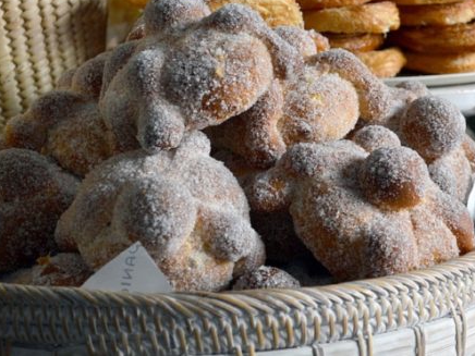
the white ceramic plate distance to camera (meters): 1.030
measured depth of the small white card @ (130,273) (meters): 0.626
